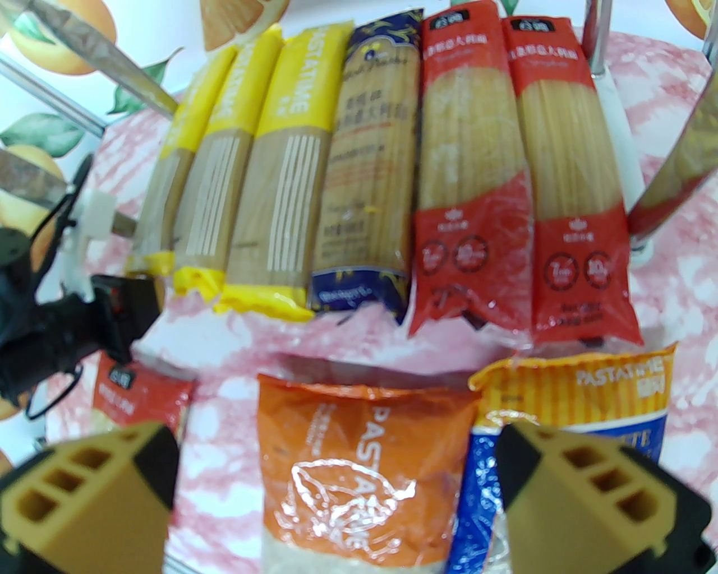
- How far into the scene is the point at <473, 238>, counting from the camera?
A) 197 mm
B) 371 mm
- A) 197 mm
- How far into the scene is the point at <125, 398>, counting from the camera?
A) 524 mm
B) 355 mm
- B) 355 mm
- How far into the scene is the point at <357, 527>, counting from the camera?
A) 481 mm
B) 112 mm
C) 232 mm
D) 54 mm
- C) 232 mm
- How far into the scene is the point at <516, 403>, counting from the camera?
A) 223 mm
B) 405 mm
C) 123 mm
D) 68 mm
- A) 223 mm
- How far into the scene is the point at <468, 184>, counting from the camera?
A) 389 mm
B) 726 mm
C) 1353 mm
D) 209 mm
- D) 209 mm
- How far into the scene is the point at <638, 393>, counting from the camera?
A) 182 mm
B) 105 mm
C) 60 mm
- A) 182 mm
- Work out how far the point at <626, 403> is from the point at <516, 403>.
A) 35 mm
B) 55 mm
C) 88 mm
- C) 88 mm
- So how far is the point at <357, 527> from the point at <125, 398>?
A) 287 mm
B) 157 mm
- A) 287 mm
